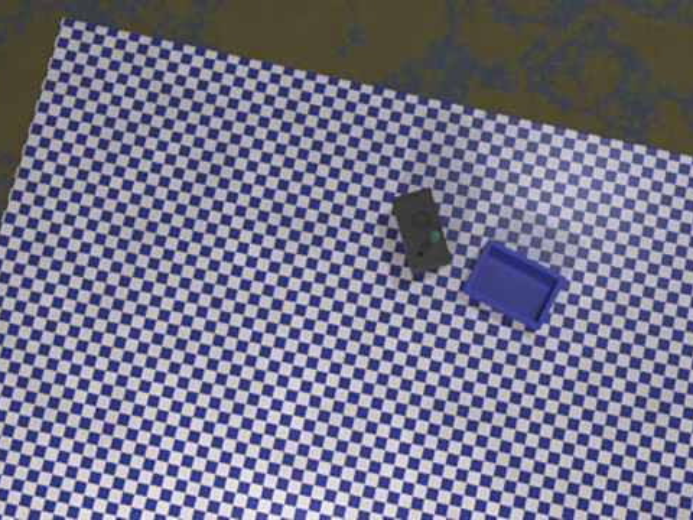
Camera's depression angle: 82°
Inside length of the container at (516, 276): 7.8 cm
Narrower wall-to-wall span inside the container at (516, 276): 5.0 cm
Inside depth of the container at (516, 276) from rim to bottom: 2.1 cm
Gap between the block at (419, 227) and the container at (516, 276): 2.5 cm
